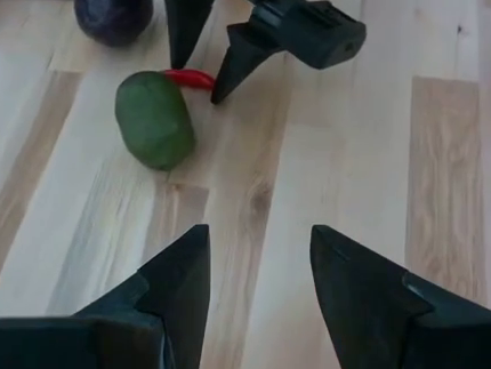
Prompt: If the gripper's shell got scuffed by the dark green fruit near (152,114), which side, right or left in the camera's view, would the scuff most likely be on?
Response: left

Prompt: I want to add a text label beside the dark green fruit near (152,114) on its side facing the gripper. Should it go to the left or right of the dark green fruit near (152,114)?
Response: right

